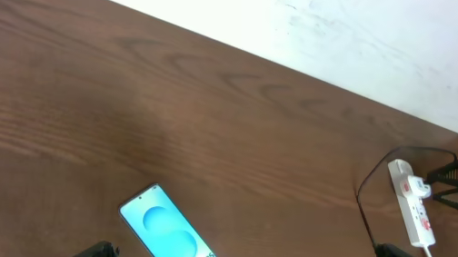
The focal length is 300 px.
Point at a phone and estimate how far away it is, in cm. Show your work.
Position in the image: (174, 242)
Edges: (149, 252), (188, 221)
Span in pixels = √((188 - 149)² + (252 - 221)²) = 50 px
True span ≈ 6.7 cm
Distance from the camera = focal length × true span / span in pixels = 300 × 6.7 / 50 = 40.2 cm
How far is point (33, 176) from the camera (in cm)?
37.3
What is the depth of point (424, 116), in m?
0.92
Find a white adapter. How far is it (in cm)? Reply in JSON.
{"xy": [412, 191], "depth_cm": 65.0}
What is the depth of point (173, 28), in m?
0.60
